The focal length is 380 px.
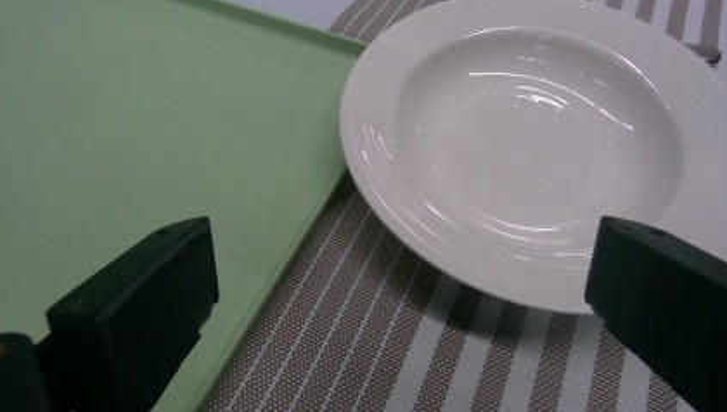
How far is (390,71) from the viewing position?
0.741ft

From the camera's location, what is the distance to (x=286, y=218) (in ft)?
0.69

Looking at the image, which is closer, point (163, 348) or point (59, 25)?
point (163, 348)

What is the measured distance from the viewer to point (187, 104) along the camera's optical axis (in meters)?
0.26

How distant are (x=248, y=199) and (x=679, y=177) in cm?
23.0

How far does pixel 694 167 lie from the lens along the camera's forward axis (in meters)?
0.19

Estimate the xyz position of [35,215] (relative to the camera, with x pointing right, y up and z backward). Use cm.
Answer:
(-19.2, -0.6, -21.9)

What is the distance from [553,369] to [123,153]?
273 mm

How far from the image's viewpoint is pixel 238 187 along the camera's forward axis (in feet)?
0.73

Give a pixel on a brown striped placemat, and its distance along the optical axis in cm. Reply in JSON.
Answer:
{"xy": [414, 345], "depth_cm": 17.9}

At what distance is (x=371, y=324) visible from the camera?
18.5 cm

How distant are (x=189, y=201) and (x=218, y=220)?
0.02 meters

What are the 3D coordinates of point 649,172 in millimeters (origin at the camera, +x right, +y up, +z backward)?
(158, 19, -205)

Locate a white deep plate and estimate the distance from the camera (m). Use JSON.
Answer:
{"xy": [537, 139], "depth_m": 0.226}

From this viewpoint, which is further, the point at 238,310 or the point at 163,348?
the point at 238,310

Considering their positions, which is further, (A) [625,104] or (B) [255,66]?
(B) [255,66]

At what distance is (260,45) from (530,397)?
283 mm

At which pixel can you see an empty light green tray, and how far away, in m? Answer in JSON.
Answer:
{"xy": [146, 128], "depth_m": 0.248}

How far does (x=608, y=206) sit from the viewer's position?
8.00 inches

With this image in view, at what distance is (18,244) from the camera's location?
21.0 cm
